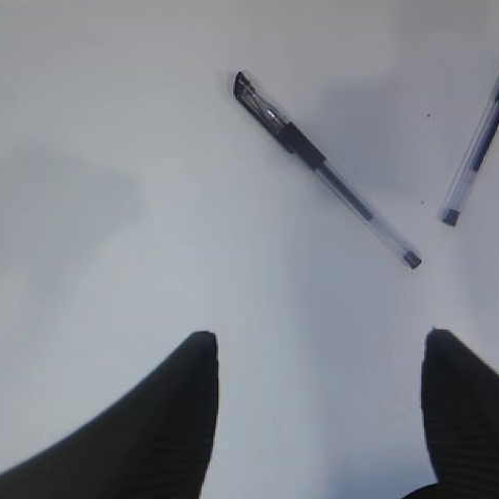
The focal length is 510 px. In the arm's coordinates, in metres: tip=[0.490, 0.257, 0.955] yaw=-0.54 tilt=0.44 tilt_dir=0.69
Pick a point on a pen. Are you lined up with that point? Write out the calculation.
Pen: at (255, 101)
Spot straight below the gripper: (269, 300)
Error right in the image ~ -0.009 m
Error up in the image ~ 0.115 m
Image right, in the arm's axes = (cos(yaw), sin(yaw)) = (cos(-0.54), sin(-0.54)) = (0.858, -0.514)
Image up, in the arm's axes = (-sin(yaw), cos(yaw)) = (0.514, 0.858)
Move = error right * image right + error up * image up = -0.009 * (0.858, -0.514) + 0.115 * (0.514, 0.858) = (0.051, 0.103) m
Goal = tip + move = (0.490, 0.257) + (0.051, 0.103) = (0.541, 0.360) m
Length of the move = sqrt(0.051**2 + 0.103**2) = 0.115 m
Lined up (within 0.02 m)? 0.115 >= 0.02, so no
